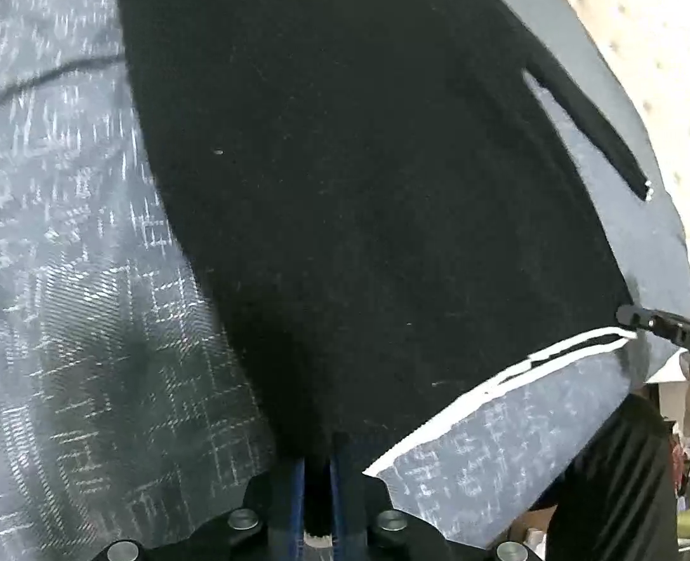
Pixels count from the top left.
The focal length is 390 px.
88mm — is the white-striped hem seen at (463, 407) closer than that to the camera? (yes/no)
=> No.
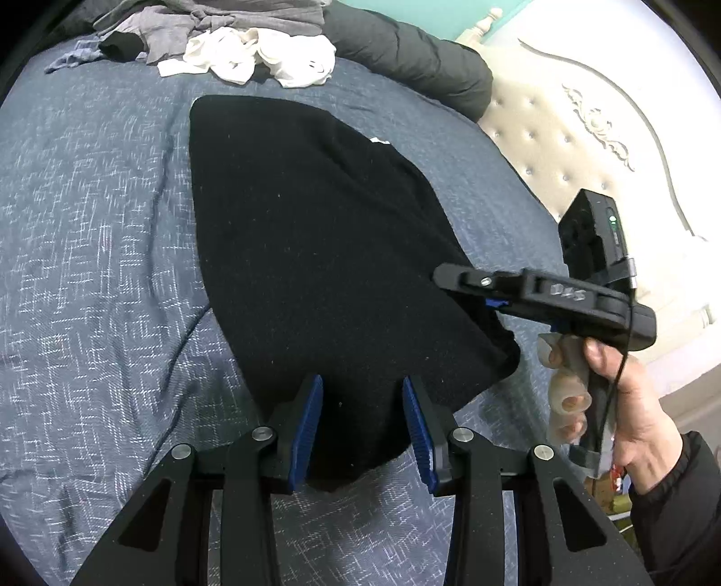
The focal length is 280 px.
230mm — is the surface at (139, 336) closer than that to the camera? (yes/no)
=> Yes.
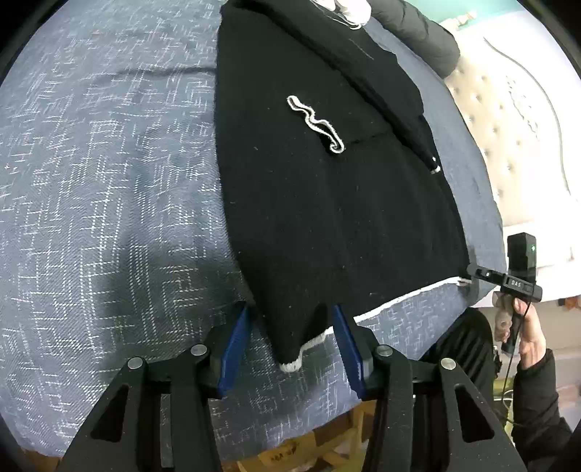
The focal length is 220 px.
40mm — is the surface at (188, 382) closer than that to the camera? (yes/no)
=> No.
